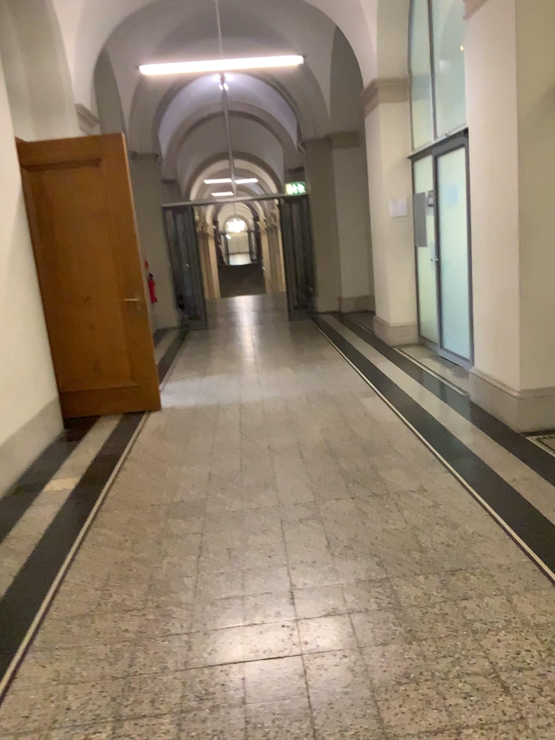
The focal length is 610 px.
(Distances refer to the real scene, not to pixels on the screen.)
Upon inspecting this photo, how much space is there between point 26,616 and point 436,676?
1618 mm

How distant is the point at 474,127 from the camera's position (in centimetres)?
426

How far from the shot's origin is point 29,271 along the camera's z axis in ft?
15.4

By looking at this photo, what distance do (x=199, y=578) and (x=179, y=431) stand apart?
220cm

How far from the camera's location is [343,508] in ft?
10.5

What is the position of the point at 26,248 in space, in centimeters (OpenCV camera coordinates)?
(-195, -92, 474)

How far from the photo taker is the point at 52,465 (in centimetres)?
424

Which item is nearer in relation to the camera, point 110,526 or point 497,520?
point 497,520

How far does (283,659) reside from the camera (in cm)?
211

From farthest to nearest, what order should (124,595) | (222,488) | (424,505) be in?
(222,488) → (424,505) → (124,595)

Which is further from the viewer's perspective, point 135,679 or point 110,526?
point 110,526

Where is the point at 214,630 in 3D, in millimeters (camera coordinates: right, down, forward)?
(-242, 981, 2297)

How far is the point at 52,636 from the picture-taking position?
2359 mm

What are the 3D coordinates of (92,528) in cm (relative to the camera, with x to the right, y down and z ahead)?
(-98, 85, 322)

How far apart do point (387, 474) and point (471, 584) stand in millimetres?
1193

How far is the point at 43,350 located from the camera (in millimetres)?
4703

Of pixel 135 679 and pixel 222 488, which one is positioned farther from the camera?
pixel 222 488

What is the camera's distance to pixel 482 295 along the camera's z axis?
4.36 meters

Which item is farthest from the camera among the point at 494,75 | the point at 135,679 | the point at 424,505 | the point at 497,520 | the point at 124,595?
the point at 494,75

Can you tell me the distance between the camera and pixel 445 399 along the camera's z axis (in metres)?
4.91

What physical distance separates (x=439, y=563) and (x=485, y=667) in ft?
2.10

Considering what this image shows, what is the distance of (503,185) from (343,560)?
8.60 ft

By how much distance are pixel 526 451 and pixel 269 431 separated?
1.80 meters
